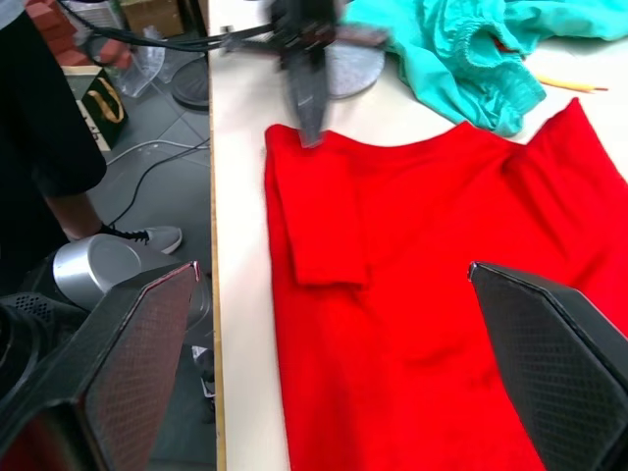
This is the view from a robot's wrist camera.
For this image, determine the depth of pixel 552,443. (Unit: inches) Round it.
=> Around 3 inches
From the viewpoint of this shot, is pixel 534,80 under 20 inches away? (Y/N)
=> Y
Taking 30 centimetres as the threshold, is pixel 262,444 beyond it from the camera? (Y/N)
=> N
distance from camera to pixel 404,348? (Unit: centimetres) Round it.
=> Around 23 centimetres
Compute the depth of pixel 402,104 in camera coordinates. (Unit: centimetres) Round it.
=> Around 38 centimetres
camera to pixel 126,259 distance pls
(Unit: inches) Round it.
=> Around 16 inches
